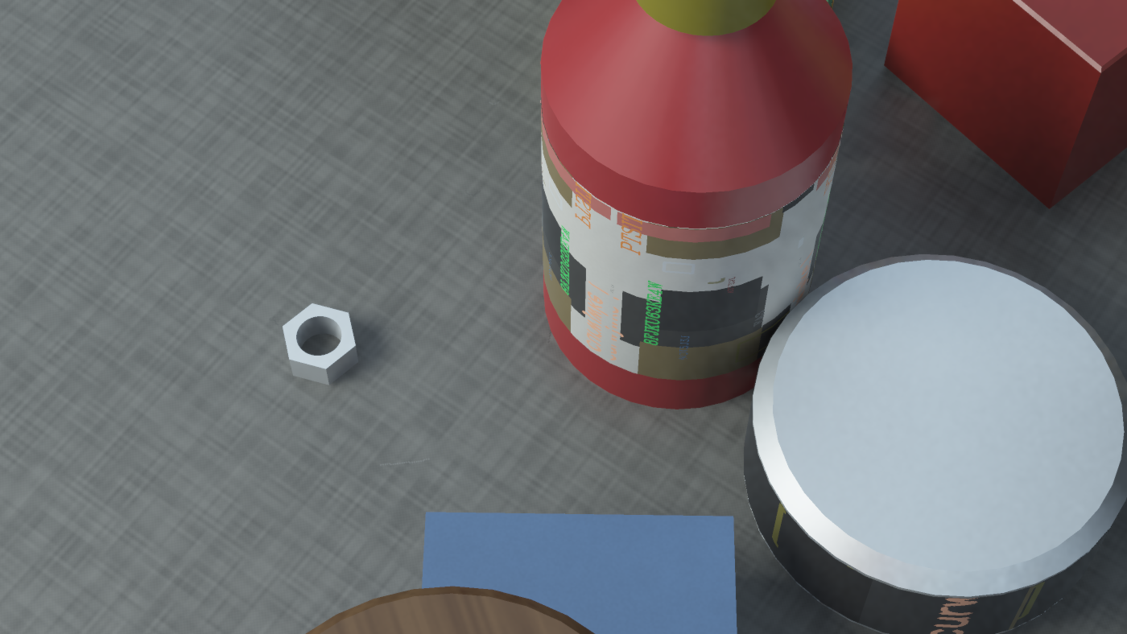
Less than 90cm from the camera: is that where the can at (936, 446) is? yes
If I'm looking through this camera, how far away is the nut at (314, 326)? 50.1cm
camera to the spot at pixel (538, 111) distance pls 53.8cm
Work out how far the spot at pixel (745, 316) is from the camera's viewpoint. 46.1cm
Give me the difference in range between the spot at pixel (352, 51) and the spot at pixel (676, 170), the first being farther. 13.6cm
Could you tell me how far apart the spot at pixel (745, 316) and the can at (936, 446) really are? 5.1cm
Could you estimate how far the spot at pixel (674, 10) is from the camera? 39.2cm
